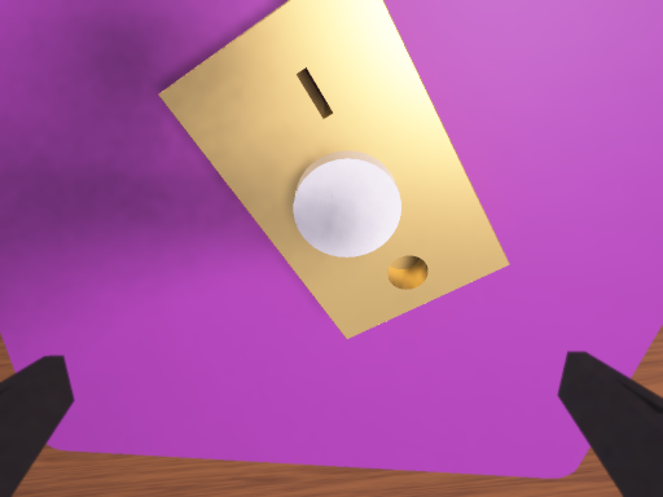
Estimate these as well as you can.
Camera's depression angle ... 60 deg
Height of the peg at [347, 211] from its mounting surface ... 0.010 m
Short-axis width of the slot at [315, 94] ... 0.005 m
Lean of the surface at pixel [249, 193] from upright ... 90 deg
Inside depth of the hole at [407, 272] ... 0.019 m
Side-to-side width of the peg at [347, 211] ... 0.045 m
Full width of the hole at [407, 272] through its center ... 0.019 m
